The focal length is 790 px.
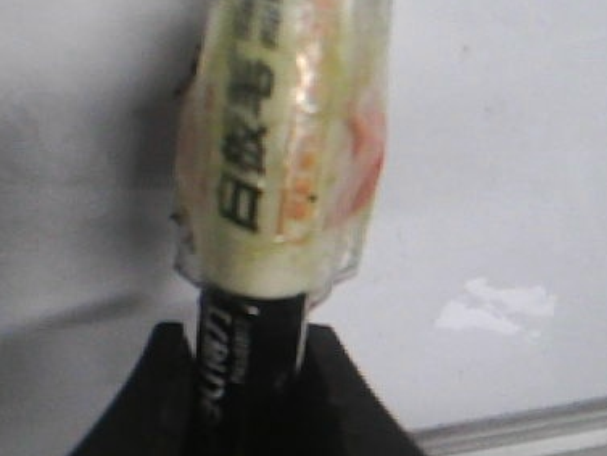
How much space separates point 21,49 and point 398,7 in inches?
2.30

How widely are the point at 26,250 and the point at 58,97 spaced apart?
30mm

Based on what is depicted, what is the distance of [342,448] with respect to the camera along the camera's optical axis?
0.085m

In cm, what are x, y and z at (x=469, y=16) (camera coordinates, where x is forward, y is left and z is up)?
(12.8, -2.7, 3.4)

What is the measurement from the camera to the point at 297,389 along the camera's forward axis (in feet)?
0.330

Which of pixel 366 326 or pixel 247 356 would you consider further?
pixel 366 326

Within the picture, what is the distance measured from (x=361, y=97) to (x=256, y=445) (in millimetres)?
45

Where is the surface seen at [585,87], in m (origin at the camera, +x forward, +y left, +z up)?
(0.142, -0.049, 0.025)

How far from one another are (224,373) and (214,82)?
3.5 cm

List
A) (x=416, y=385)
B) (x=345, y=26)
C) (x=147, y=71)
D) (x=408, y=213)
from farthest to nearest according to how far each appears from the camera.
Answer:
(x=416, y=385), (x=408, y=213), (x=147, y=71), (x=345, y=26)

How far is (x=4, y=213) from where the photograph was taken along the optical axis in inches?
5.11

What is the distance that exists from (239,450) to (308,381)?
12 millimetres

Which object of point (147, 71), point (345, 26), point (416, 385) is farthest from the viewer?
point (416, 385)

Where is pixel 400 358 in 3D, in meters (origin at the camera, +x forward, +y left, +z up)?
(0.172, -0.020, -0.027)

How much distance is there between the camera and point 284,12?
0.083 metres

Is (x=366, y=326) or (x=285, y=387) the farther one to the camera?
(x=366, y=326)

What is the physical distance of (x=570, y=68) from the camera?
13.9cm

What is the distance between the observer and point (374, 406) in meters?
0.093

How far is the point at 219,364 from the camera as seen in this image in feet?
0.320

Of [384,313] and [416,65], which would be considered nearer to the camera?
[416,65]

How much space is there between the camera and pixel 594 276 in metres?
0.170

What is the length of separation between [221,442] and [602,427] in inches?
5.01

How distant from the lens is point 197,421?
10.1 cm
